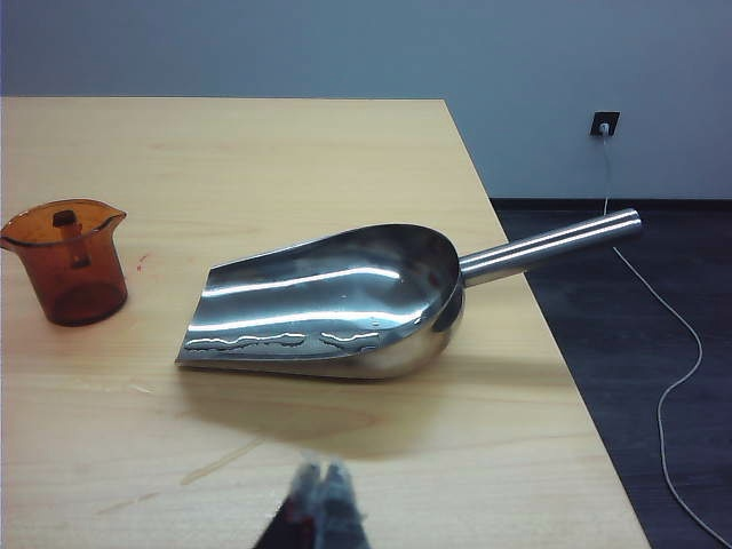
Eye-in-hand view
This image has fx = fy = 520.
Query: Estimate the distance from the camera to the spot at pixel x=110, y=325. Measure in millimetres. Number only.
Result: 328
Query: Compute the depth difference, the spot at pixel x=335, y=241 minus the spot at pixel x=8, y=507. Measure in millimetres. Number only.
Result: 118
Query: Is it the case that the steel scoop at x=331, y=299 is closer to the camera than the spot at pixel x=643, y=33?
Result: Yes
Query: Compute the depth of the spot at pixel x=17, y=33 in camera coordinates. Measure in millimetres. Number only.
Result: 1517
Query: I want to know how far the spot at pixel x=564, y=80 is from the camera. Measure in millimetres. Number only.
Result: 1844
Query: Camera-to-spot at pixel x=406, y=265 range (millimetres)? Number only.
Result: 321
Query: Report the point-to-point distance between the steel scoop at x=331, y=299 and the spot at pixel x=406, y=265. Measure in millimetres. Number only.
Result: 52
Query: Let me check the distance from the spot at pixel x=110, y=325 to the spot at pixel x=8, y=507. Measure in millimetres. Number only.
Result: 124
